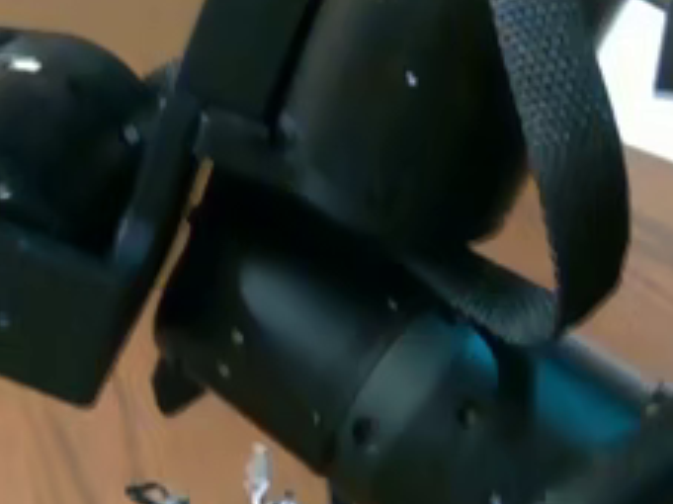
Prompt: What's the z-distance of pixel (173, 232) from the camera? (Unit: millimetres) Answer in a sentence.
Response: In this image, the depth of pixel (173, 232) is roughly 190 millimetres.

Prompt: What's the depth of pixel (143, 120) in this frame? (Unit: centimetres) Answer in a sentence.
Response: The camera is separated from pixel (143, 120) by 21.9 centimetres.

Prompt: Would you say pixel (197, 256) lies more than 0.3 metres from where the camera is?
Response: no

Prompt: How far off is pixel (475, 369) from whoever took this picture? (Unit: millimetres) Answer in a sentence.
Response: From where the picture was taken, pixel (475, 369) is about 185 millimetres away.

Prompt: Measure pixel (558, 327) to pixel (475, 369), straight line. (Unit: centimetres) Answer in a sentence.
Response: The real-world distance between pixel (558, 327) and pixel (475, 369) is approximately 1.7 centimetres.

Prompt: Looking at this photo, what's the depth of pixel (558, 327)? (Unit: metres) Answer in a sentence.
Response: In this image, the depth of pixel (558, 327) is roughly 0.186 metres.

